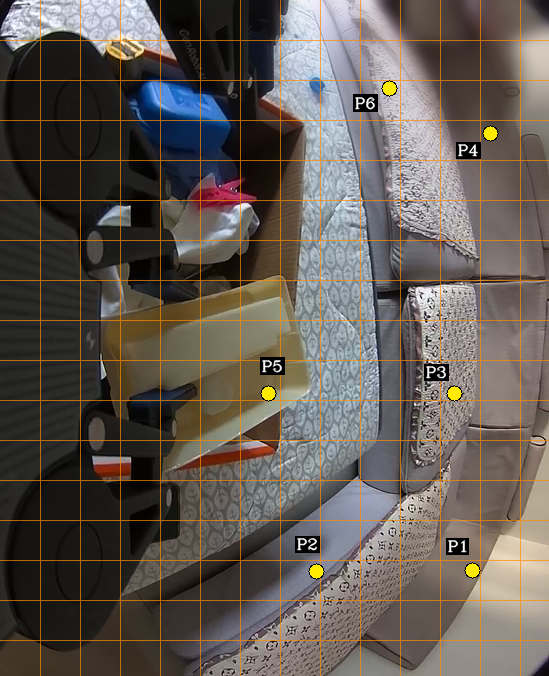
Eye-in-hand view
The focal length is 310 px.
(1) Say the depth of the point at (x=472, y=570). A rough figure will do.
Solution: roughly 36 in
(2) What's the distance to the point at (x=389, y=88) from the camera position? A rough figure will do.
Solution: roughly 23 in
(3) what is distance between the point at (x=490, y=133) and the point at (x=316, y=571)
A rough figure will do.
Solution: roughly 65 in
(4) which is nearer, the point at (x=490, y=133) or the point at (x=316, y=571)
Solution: the point at (x=316, y=571)
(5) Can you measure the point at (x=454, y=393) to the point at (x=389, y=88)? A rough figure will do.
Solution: roughly 36 in
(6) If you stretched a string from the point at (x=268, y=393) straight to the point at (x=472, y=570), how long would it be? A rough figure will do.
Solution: roughly 64 in
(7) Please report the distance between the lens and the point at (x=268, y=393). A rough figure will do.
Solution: roughly 6 in
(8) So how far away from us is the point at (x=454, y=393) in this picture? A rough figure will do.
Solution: roughly 33 in
